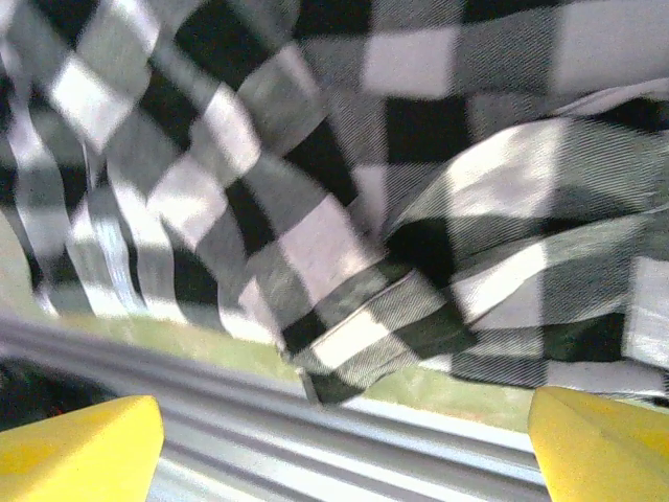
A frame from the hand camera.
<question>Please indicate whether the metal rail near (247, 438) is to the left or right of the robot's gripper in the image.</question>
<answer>Left.</answer>
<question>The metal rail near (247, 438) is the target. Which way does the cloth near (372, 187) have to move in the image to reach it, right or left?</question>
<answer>Left.</answer>
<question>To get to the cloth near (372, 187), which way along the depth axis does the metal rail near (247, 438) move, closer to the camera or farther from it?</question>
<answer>Closer.</answer>
